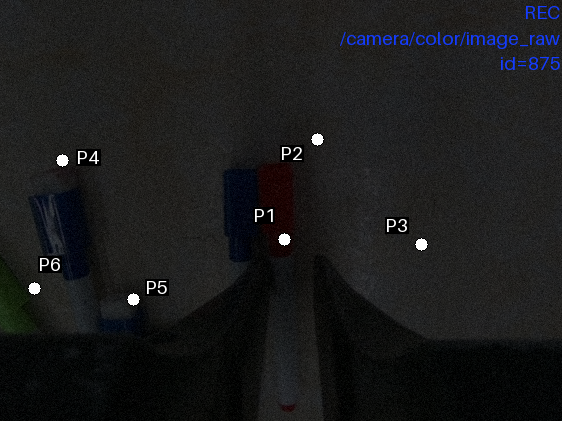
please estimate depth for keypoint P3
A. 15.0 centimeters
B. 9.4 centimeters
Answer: A
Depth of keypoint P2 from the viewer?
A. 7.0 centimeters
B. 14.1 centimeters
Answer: B
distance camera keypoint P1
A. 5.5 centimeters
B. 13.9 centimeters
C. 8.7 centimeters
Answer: B
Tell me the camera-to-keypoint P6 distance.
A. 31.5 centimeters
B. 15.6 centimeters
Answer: B
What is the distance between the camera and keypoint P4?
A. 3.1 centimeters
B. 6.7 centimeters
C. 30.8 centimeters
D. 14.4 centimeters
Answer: D
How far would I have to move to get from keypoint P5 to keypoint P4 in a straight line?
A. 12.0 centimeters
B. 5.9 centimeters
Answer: B
